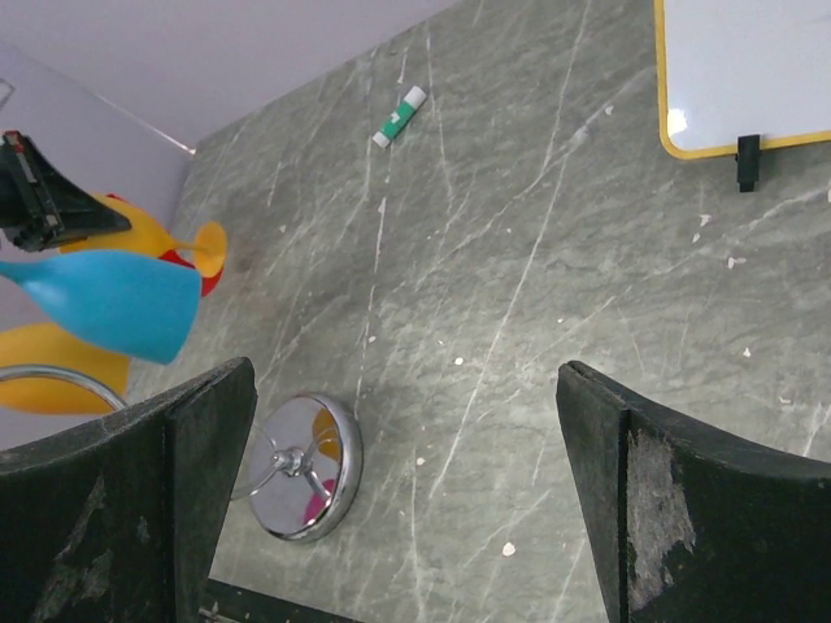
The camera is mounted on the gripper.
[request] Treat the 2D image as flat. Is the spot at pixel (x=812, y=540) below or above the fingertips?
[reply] Below.
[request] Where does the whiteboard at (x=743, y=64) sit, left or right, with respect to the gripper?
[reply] Right.
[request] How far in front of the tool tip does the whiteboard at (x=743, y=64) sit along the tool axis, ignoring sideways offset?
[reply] 0.265 meters.
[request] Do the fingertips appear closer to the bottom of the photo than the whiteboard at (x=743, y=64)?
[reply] Yes.
